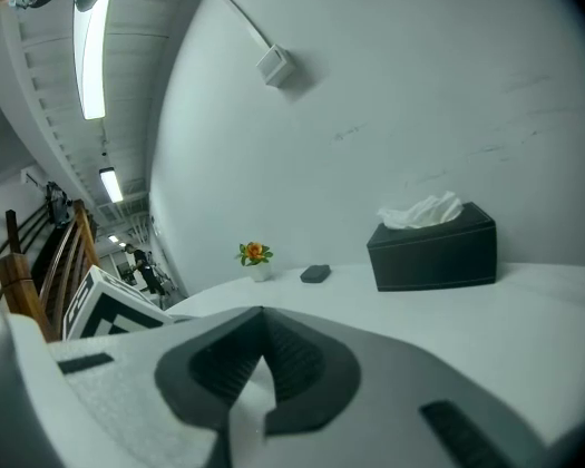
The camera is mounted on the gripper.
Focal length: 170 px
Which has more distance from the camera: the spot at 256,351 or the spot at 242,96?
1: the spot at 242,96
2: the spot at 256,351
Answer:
1
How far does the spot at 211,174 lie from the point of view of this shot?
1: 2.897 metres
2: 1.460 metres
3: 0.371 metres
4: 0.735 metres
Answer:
4
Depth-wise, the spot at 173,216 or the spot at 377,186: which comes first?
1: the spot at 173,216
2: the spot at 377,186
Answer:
2
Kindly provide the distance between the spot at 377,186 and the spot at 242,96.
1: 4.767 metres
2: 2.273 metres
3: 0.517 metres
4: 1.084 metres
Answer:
3
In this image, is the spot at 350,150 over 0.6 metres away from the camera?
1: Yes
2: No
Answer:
2
